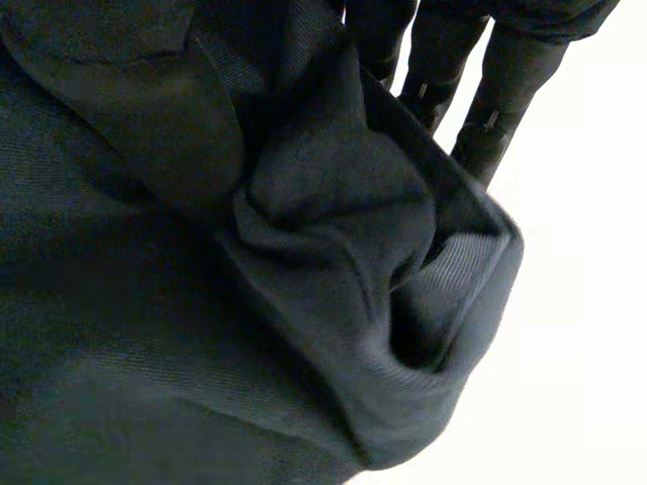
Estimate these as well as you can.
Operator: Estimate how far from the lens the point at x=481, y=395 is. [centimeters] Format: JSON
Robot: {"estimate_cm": 49.9}
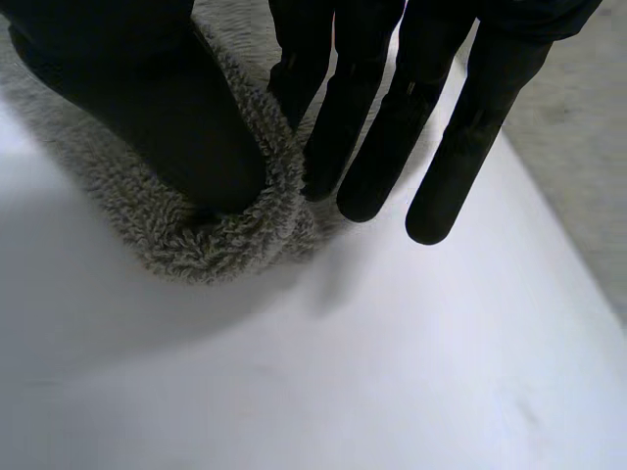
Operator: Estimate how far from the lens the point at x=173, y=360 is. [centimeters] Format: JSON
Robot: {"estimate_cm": 11.9}
